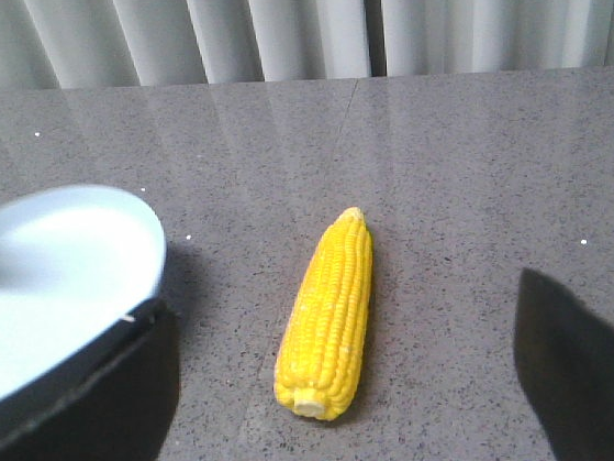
The planar move that aligns the end effector with the corn at x=319, y=359 is 1.6 centimetres left and 13.2 centimetres down.
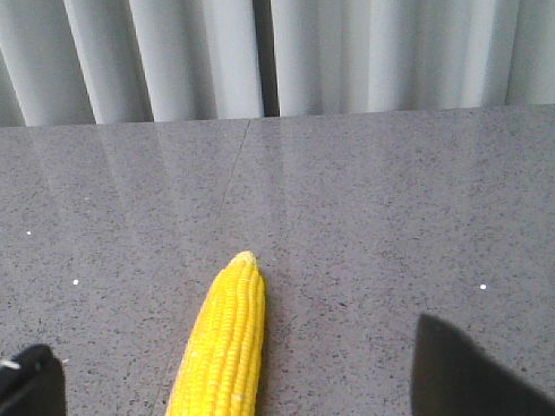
The planar move that aligns the end effector with the corn at x=210, y=409 is 1.6 centimetres left and 13.2 centimetres down.
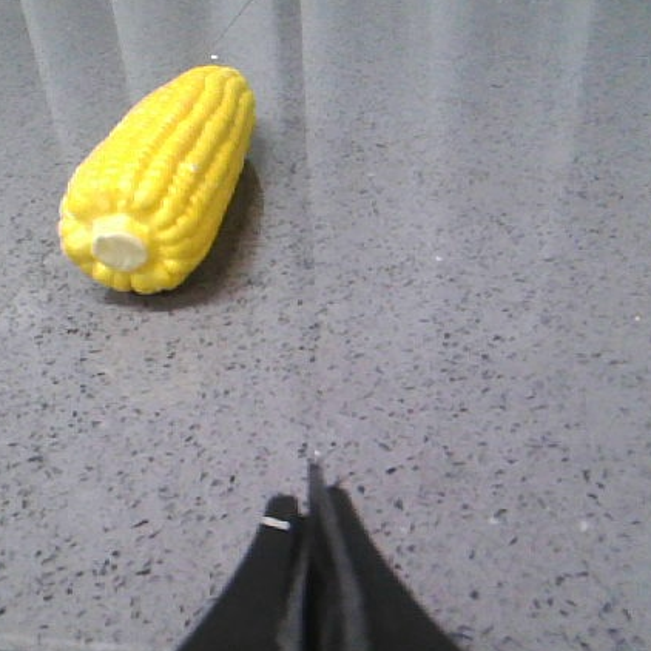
The planar move that aligns the end effector with the corn at x=145, y=199 is 5.1 centimetres left and 3.0 centimetres up.
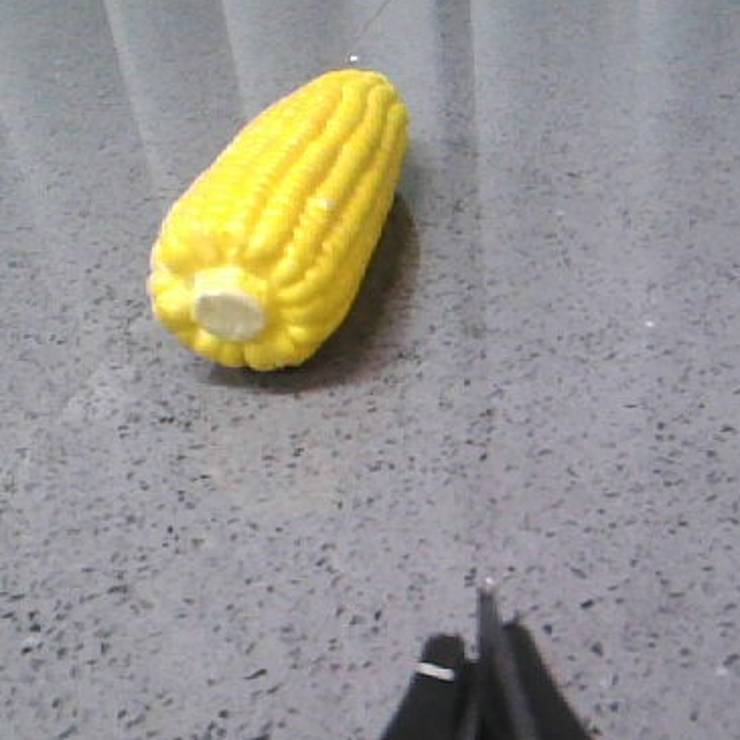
The planar move that aligns the end effector with the corn at x=260, y=254 is 5.2 centimetres left and 2.8 centimetres up.
